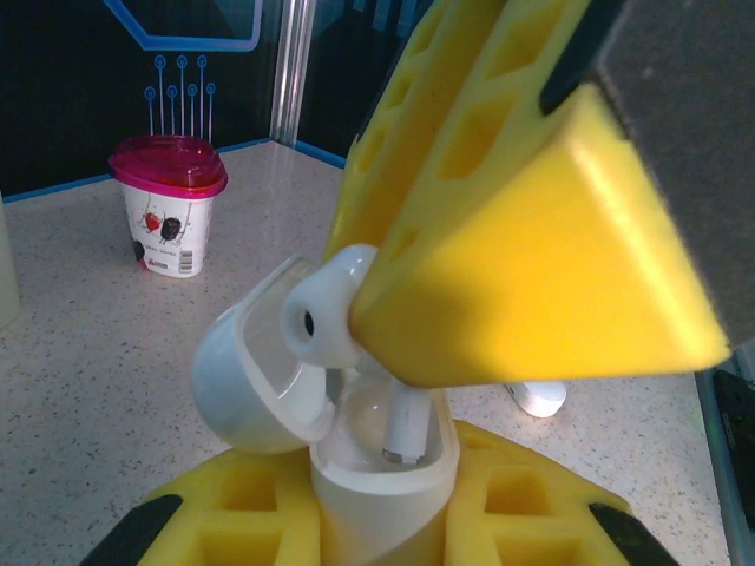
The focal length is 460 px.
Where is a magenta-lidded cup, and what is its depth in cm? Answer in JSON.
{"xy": [171, 176], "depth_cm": 37.3}
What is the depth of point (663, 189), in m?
0.041
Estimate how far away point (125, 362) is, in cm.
33.6
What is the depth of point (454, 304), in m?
0.051
